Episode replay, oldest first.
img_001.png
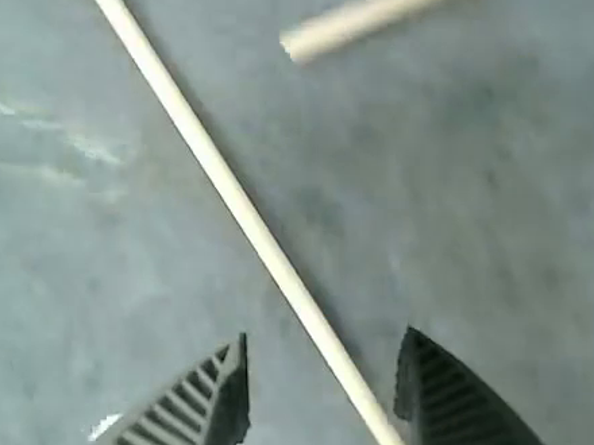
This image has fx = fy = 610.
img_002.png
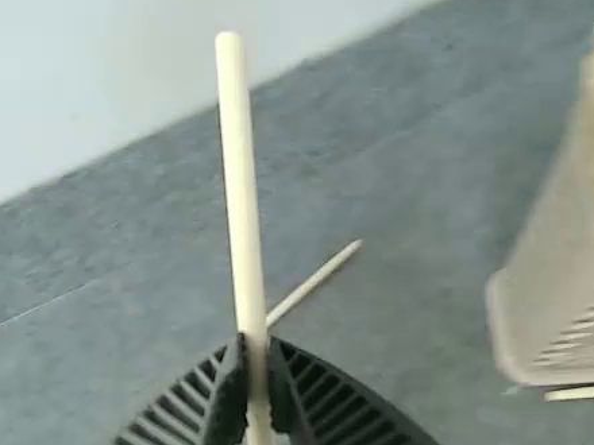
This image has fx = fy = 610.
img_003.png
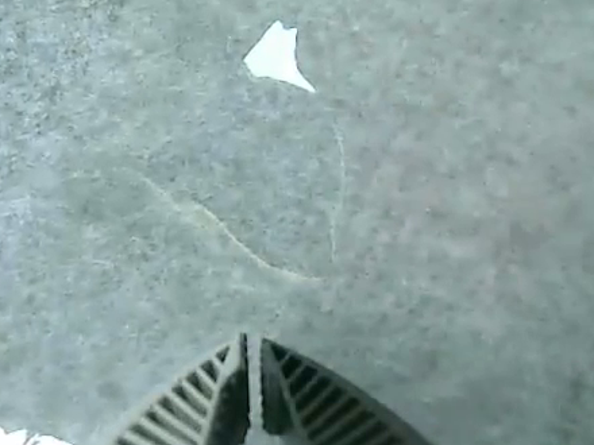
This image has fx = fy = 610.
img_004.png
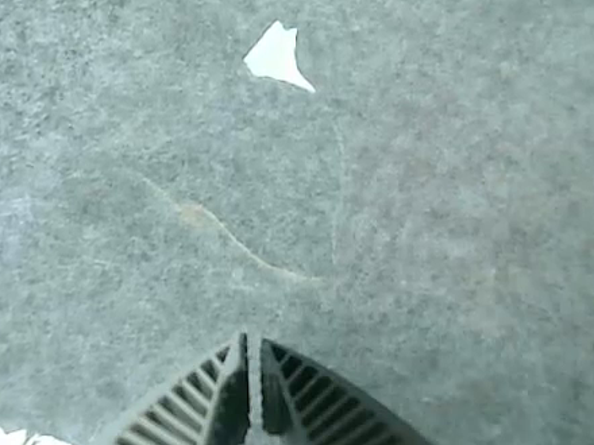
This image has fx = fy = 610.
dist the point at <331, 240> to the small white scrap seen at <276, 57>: 5.2 cm
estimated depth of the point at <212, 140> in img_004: 16.0 cm
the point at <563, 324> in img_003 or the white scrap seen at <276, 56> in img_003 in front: the point at <563, 324> in img_003
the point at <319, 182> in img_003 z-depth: 15.5 cm
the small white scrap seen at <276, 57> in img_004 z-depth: 16.6 cm
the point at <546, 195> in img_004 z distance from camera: 15.2 cm
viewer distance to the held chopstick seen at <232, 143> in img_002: 13.1 cm
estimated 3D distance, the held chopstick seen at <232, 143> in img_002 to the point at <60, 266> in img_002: 28.8 cm
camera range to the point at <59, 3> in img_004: 17.2 cm
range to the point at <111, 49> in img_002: 37.9 cm
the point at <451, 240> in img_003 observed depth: 15.0 cm
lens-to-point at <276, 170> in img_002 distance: 40.2 cm
